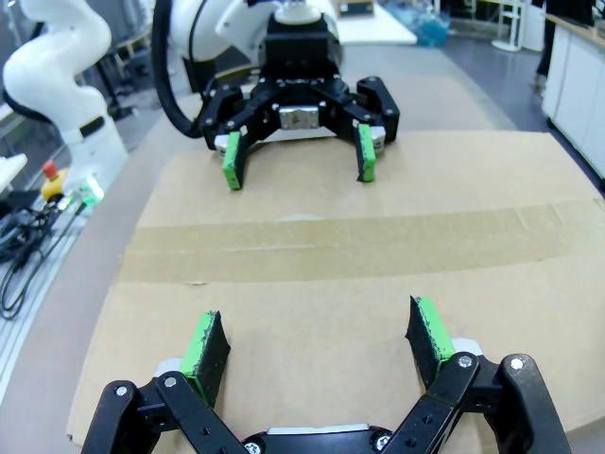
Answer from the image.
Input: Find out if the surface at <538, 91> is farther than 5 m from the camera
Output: no
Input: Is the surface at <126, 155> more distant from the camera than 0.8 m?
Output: no
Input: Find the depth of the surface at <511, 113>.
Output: 2.35 m
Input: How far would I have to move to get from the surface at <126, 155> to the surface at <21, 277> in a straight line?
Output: 0.35 m
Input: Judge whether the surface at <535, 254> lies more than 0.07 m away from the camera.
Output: yes
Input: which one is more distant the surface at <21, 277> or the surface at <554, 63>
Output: the surface at <554, 63>
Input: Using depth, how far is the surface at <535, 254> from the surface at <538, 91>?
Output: 3.69 m
